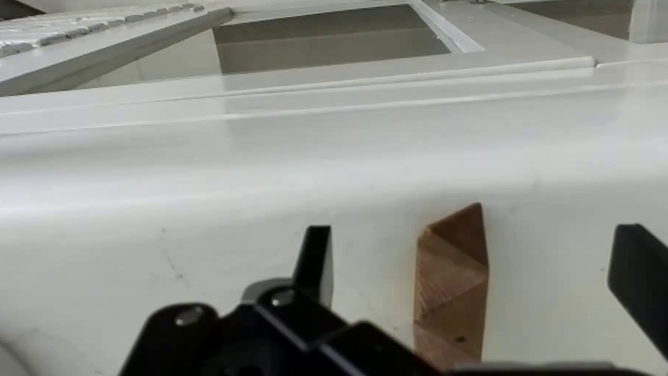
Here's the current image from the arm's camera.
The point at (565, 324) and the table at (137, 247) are 15 cm apart.
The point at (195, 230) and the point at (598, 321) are 14 cm apart.
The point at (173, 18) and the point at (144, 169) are 87 cm apart.
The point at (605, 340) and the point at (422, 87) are 16 cm apart.
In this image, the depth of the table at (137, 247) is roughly 19 cm.
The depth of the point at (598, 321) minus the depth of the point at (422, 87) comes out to -10 cm.
